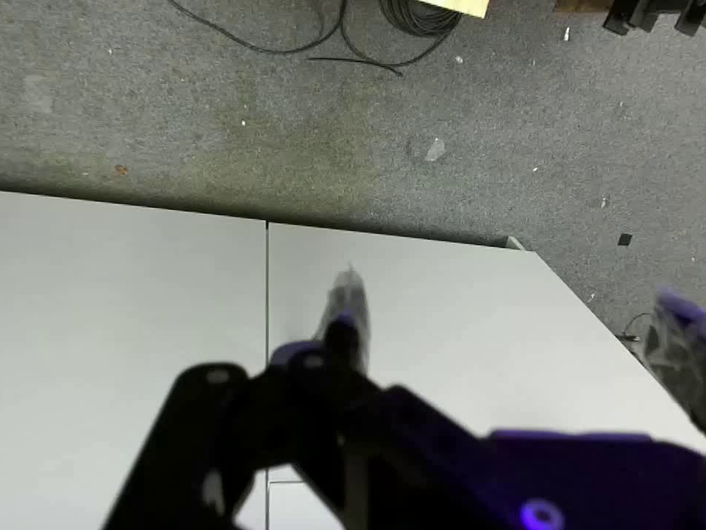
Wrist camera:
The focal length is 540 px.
The nearer to the camera, of the spot at (327, 384) and the spot at (655, 472), is the spot at (655, 472).
The nearer to the camera, of the spot at (218, 390) and the spot at (167, 483), is the spot at (167, 483).
A straight line from the spot at (327, 384) to the spot at (170, 457) would be 1.2 inches long.
The range from the camera to the spot at (383, 405) is 3.7 inches.
The spot at (215, 474) appears at a camera distance of 3.5 inches.
The range from the camera to the spot at (170, 457) is 3.5 inches.
